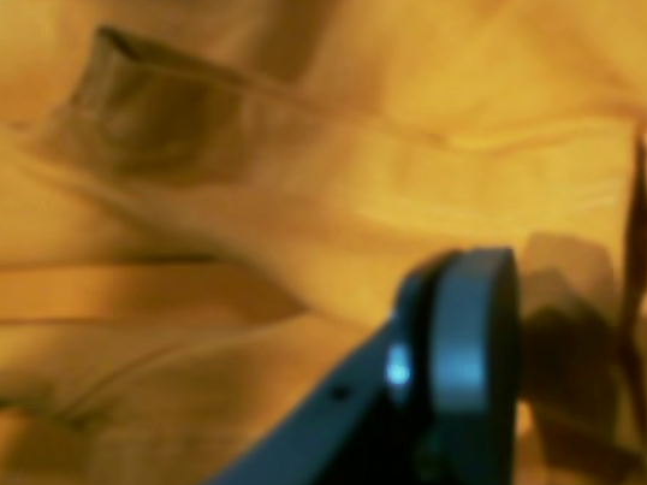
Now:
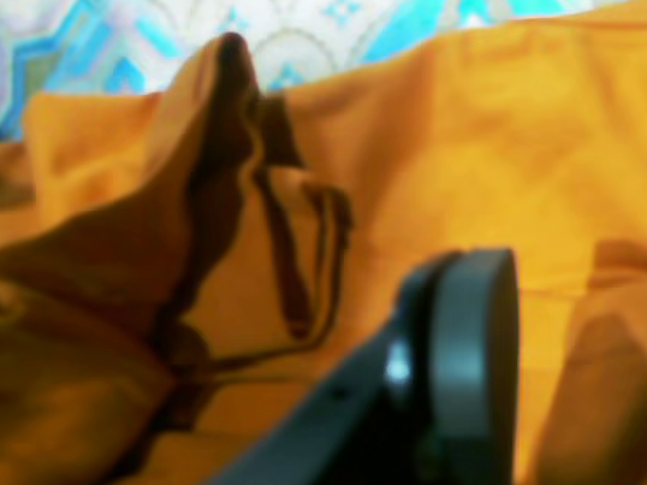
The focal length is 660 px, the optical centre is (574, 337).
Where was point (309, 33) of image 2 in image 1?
out of view
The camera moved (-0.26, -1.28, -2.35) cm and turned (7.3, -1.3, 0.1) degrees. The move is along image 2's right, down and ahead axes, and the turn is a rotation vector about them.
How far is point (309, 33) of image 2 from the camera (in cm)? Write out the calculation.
In image 1: out of view, so can't triangulate
Estimated depth ≈ 20.4 cm
